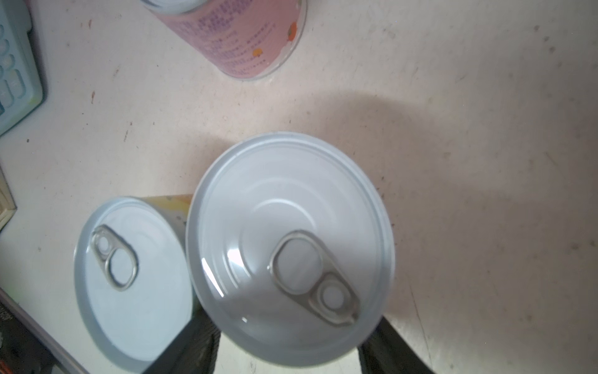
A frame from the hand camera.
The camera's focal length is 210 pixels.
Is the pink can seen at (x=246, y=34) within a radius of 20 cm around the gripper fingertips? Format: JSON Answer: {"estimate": true}
